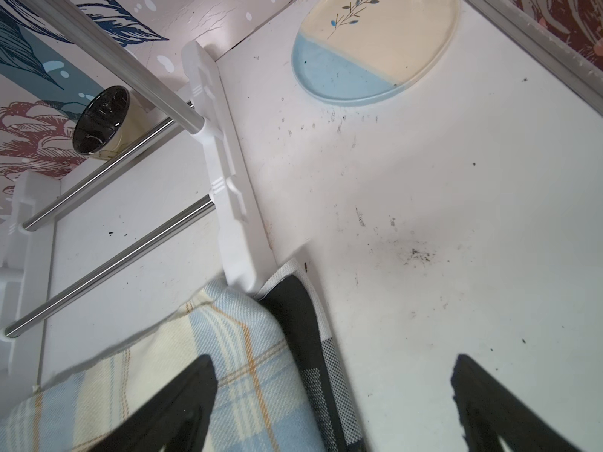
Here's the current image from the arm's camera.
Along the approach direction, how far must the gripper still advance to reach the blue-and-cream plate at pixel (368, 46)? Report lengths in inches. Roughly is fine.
12 in.
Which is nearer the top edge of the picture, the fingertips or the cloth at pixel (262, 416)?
The fingertips.
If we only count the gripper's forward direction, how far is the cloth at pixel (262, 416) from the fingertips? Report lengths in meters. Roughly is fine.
0.05 m.
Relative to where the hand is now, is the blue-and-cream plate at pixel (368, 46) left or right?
Right.
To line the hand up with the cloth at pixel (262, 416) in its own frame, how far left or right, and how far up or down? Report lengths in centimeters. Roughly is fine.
6 cm left; 13 cm down.
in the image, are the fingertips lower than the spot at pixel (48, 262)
Yes.
